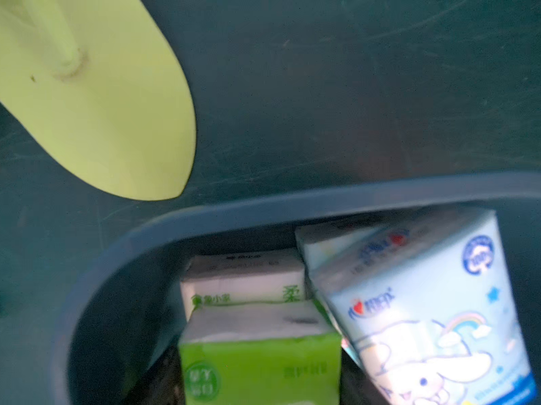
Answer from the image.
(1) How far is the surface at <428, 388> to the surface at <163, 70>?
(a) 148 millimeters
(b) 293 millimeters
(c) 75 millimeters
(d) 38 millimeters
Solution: (a)
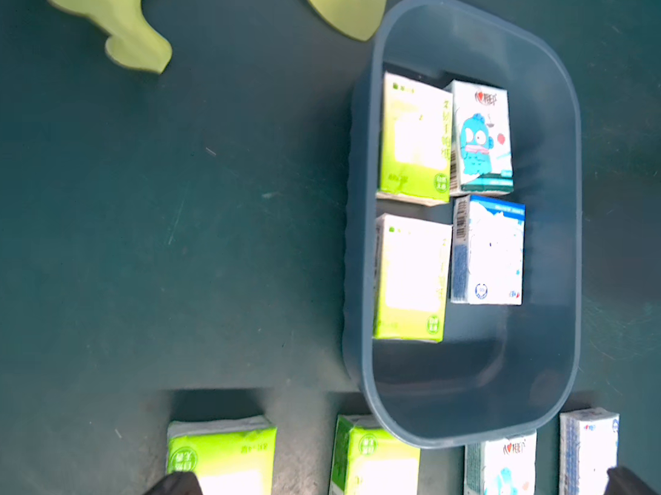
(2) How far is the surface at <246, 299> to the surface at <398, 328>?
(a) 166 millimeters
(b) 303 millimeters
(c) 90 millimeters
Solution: (c)
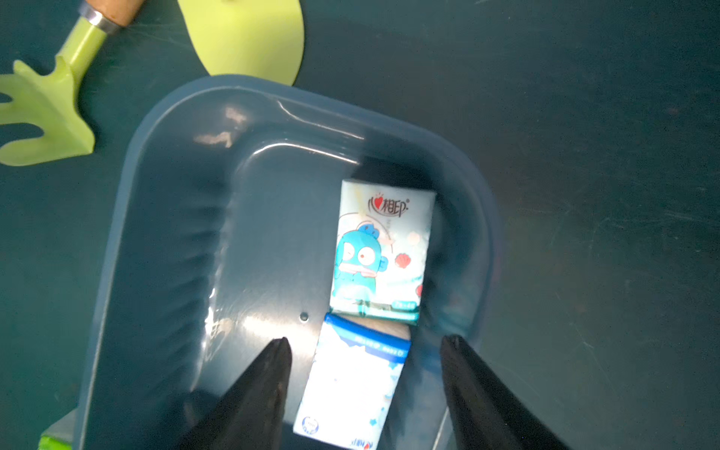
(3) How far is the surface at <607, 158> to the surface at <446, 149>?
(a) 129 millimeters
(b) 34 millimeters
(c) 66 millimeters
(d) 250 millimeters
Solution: (a)
